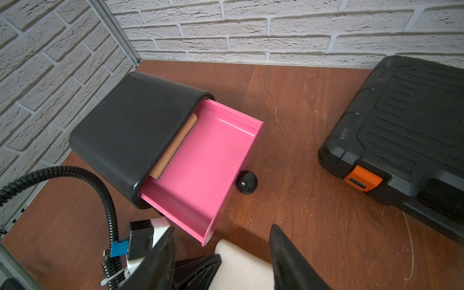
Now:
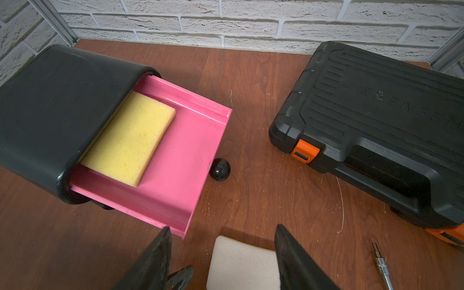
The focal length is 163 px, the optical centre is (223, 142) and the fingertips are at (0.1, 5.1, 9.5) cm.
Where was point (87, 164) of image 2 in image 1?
[152, 175]
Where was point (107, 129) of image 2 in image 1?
[170, 146]
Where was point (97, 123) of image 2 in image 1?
[164, 142]
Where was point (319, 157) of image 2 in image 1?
[382, 188]
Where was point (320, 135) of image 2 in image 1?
[383, 163]
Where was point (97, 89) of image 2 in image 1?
[165, 111]
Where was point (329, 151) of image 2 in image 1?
[396, 182]
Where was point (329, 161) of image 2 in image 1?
[394, 194]
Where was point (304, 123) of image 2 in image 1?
[363, 148]
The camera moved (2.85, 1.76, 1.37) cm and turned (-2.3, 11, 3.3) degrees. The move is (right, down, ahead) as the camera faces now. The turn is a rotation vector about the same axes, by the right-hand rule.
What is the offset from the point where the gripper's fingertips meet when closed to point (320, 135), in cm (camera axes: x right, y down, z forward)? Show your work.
Match in image 1: (383, 163)
Lens distortion: small, but non-square pixels can throw off triangulation
Depth ≈ 27.6 cm
Right of the camera ≈ 16.4 cm
Down from the camera ≈ -1.0 cm
From the fingertips = (right, down, depth) − fingertips = (16.4, -1.0, 27.6) − (0.1, 5.1, 9.5) = (16.3, -6.1, 18.1) cm
Is that point where the fingertips would close? no
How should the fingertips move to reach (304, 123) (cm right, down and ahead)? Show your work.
Match in image 1: (363, 148)
Lens distortion: small, but non-square pixels can throw off triangulation
Depth ≈ 28.8 cm
Right of the camera ≈ 14.3 cm
Down from the camera ≈ -3.2 cm
From the fingertips = (right, down, depth) − fingertips = (14.3, -3.2, 28.8) − (0.1, 5.1, 9.5) = (14.2, -8.3, 19.3) cm
Is that point where the fingertips would close? no
